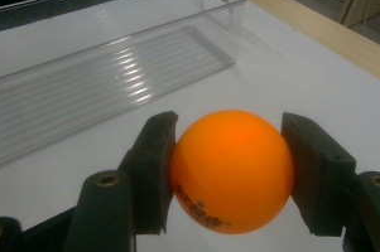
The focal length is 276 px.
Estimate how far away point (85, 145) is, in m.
0.22
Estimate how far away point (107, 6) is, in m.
0.27
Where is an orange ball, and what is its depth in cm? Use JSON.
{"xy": [233, 168], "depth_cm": 7.5}
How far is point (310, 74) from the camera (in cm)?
29.0
